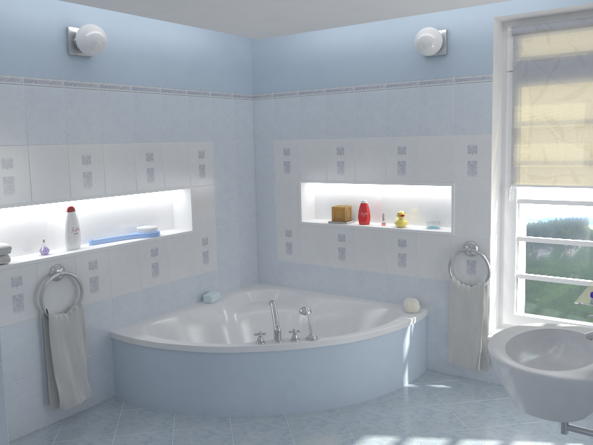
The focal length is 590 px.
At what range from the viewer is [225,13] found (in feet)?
11.3

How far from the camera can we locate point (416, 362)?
413 centimetres

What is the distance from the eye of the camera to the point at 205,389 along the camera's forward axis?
362 cm

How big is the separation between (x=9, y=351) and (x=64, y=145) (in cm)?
122

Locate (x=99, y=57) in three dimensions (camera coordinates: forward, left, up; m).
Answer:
(3.69, 1.24, 1.04)

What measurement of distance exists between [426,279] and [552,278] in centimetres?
82

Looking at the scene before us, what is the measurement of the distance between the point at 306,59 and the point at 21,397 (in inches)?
120

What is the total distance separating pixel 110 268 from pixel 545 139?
9.60ft

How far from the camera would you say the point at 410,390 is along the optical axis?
3968mm

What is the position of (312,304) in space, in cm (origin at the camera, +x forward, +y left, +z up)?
(459, -12, -63)

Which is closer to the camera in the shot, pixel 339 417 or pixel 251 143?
pixel 339 417

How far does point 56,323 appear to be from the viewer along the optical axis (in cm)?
349

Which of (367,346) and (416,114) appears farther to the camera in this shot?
(416,114)

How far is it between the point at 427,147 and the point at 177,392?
2.30 metres

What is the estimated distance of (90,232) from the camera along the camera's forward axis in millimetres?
3943

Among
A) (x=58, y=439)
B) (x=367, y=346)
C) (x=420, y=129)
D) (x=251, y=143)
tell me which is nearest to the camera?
(x=58, y=439)

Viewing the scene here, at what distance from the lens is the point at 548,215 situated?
3898mm

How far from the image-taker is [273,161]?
489 centimetres

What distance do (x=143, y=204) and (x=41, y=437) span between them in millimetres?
1660

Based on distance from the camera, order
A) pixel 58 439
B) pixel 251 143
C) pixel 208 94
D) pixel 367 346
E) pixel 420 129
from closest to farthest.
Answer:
pixel 58 439
pixel 367 346
pixel 420 129
pixel 208 94
pixel 251 143

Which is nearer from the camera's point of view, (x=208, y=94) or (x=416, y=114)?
(x=416, y=114)

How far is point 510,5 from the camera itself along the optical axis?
3.68 metres

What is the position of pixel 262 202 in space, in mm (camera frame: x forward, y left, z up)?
(5005, 286, 170)
